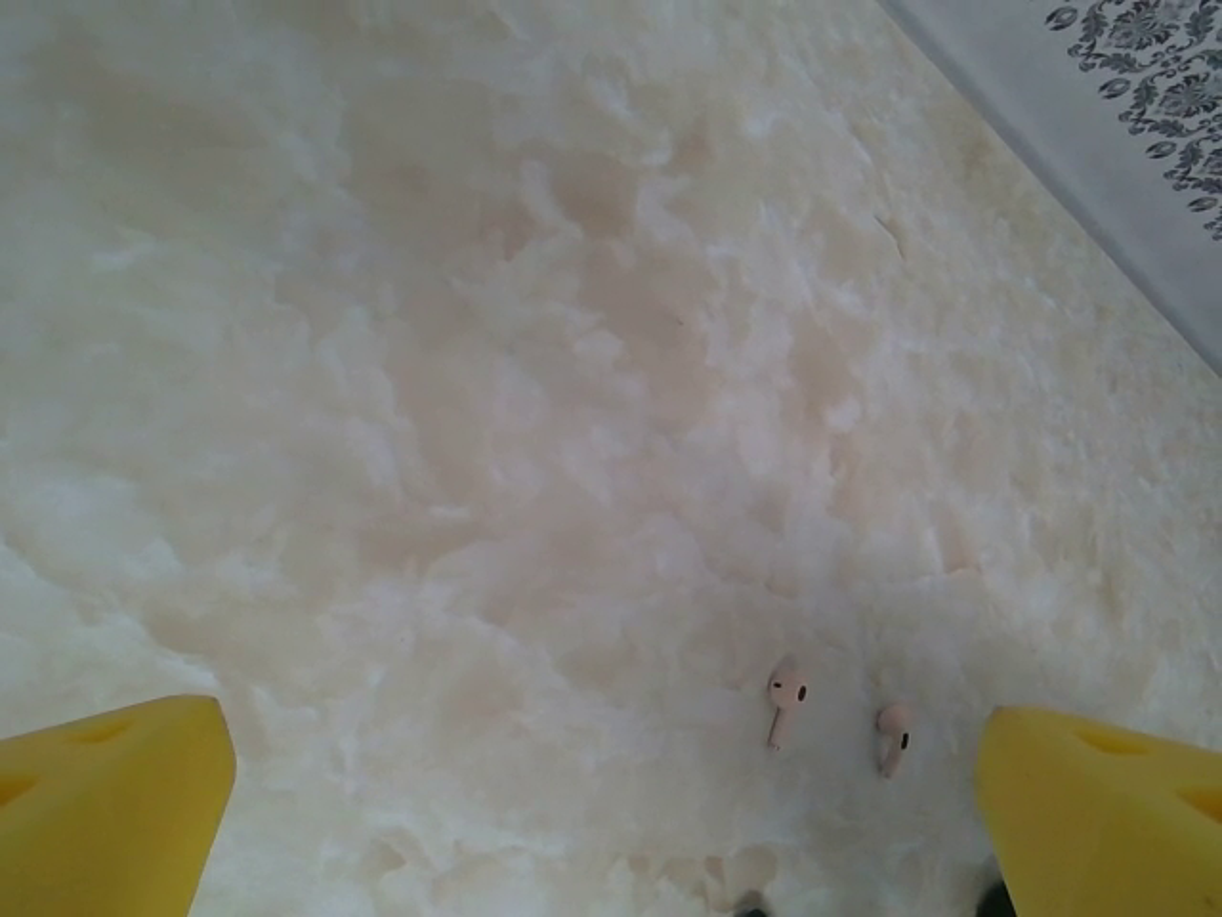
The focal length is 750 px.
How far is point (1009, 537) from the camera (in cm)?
41.4
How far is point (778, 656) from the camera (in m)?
0.32
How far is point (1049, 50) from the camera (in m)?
0.42
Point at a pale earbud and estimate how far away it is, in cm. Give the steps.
Position in the image: (787, 686)
Edges: (787, 733), (789, 658)
Apparent size = sqrt((789 - 787)**2 + (733 - 658)**2) = 75 px
Physical size ~ 3.1 cm
Depth = focal length * physical size / apparent size = 750 * 3.1 / 75 = 31.0 cm
